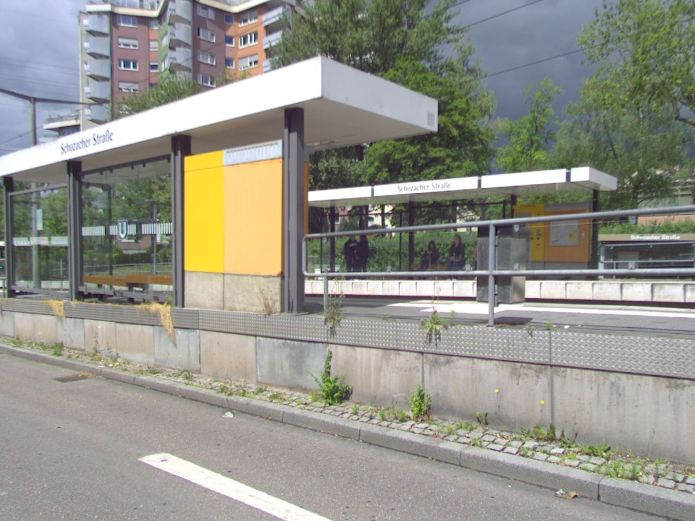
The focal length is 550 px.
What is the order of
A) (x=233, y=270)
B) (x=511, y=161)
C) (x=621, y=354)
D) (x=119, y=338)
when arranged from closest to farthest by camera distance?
1. (x=621, y=354)
2. (x=233, y=270)
3. (x=119, y=338)
4. (x=511, y=161)

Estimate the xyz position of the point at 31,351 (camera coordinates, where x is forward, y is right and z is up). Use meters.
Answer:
(10.33, -6.02, -1.67)

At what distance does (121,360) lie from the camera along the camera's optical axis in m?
8.69

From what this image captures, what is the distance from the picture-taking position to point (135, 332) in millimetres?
8500

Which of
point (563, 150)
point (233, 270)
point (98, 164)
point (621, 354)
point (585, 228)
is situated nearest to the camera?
point (621, 354)

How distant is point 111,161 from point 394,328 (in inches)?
283

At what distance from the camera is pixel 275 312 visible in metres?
6.40

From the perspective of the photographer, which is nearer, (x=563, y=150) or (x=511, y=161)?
(x=563, y=150)

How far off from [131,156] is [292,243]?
186 inches

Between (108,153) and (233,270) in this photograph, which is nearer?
(233,270)

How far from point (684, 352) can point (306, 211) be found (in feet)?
13.4

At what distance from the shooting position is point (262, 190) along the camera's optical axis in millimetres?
6536

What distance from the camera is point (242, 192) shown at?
6811mm

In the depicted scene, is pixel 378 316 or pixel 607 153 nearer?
pixel 378 316

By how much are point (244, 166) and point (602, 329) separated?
438 centimetres

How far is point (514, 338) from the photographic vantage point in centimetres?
442

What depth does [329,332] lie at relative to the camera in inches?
228

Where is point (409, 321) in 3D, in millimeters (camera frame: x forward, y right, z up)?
(5309, 593, -575)

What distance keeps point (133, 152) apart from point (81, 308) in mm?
2982

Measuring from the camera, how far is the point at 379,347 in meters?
5.36

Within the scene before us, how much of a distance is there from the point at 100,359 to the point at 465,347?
6.39 metres

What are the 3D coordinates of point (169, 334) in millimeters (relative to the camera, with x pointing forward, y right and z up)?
(7750, -2532, -1025)

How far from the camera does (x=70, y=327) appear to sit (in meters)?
10.1
